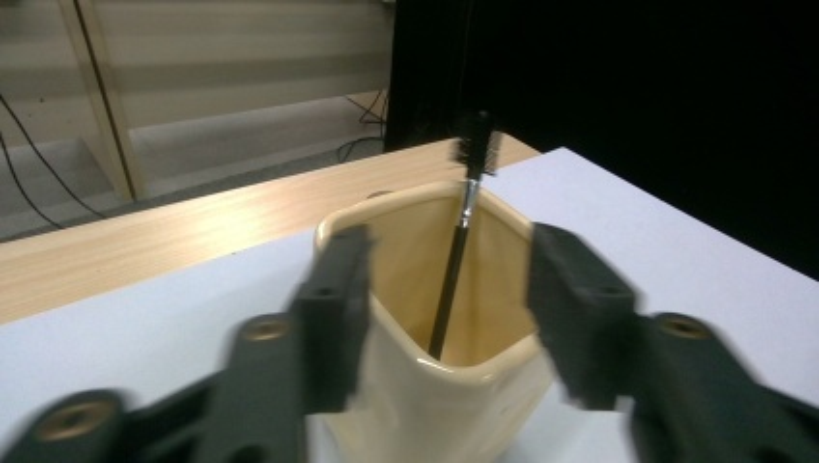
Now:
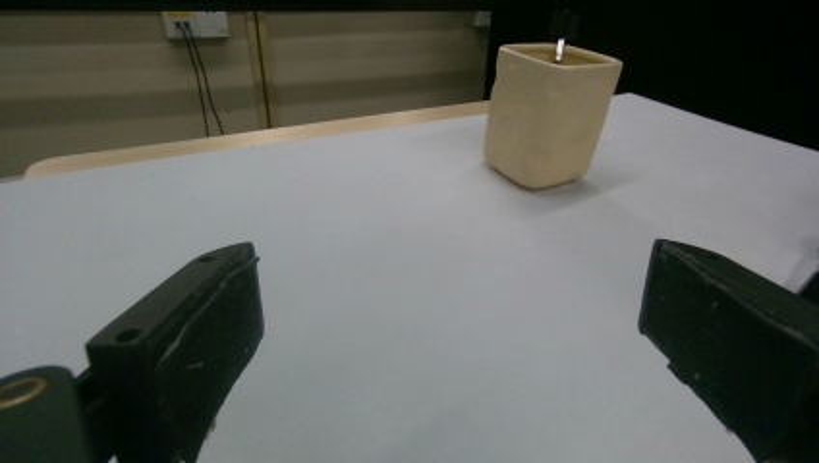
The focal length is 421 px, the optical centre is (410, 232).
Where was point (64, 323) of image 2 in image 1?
out of view
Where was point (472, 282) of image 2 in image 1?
out of view
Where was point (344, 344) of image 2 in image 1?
out of view
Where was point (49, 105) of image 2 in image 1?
out of view
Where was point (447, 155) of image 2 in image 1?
hidden
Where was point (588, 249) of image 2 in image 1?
out of view
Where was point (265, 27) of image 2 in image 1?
out of view
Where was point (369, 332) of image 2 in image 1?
out of view
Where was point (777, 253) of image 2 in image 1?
out of view
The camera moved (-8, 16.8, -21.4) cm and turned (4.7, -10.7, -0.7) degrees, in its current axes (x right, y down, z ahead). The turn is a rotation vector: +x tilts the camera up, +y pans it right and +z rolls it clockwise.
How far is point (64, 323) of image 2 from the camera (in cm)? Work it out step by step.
In image 1: out of view, so can't triangulate
Depth by eye ~ 21.9 cm
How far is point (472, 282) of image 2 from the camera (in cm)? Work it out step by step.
In image 1: out of view, so can't triangulate
Depth by eye ~ 26.7 cm
